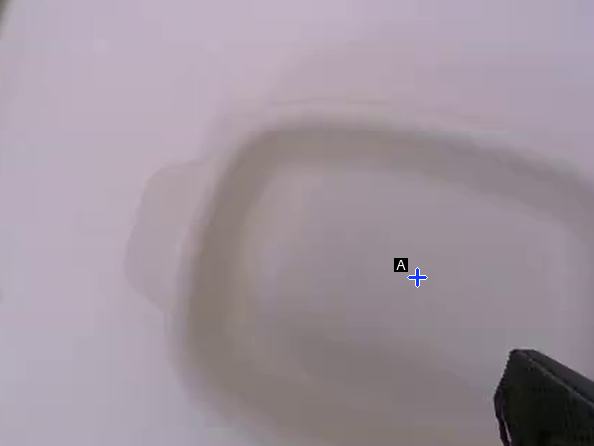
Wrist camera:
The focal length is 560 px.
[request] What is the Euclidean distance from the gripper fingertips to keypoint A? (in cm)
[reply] 18.2
